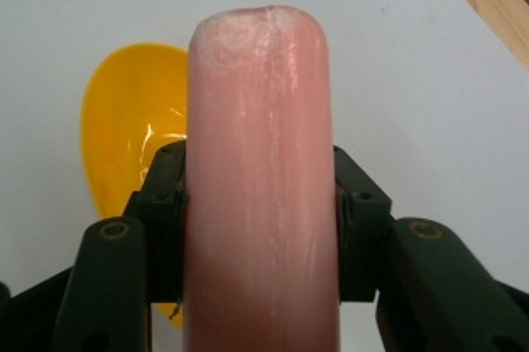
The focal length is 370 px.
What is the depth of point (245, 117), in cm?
7.3
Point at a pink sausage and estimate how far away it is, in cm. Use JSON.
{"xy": [259, 246], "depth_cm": 7.1}
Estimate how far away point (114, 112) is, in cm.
15.2
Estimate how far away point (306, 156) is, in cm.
7.4
